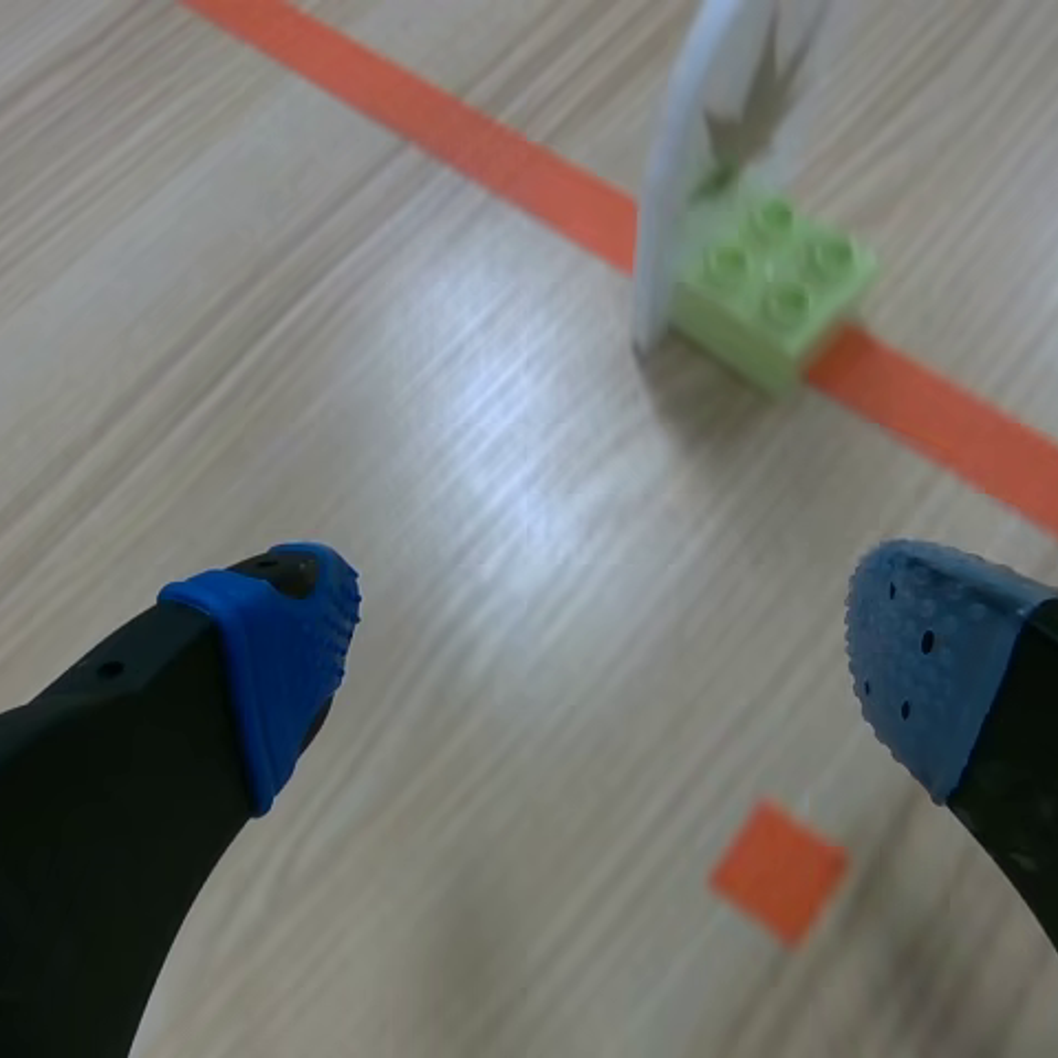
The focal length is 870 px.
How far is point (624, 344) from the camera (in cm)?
21.0
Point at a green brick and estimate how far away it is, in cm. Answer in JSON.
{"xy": [770, 281], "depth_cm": 18.6}
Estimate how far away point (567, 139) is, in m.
0.24
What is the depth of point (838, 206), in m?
0.22
